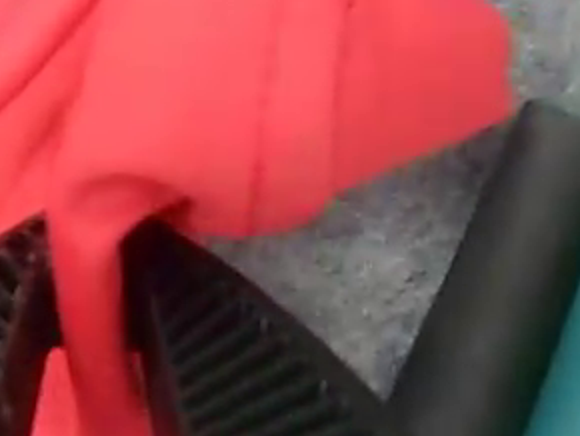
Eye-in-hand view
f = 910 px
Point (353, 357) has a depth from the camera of 155 millimeters.
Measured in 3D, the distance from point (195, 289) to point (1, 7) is 47 millimeters.
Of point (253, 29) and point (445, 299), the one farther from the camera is point (445, 299).
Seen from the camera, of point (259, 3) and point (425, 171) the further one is point (425, 171).
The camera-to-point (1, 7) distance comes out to 120 millimeters.
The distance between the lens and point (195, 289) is 117 millimeters.
